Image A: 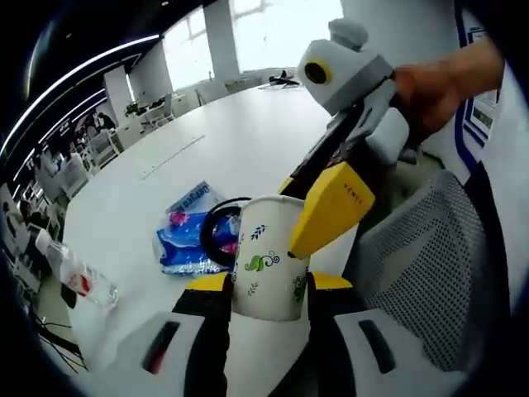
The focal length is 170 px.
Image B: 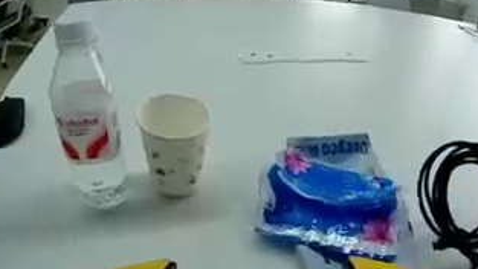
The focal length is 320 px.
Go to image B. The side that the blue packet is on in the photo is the right.
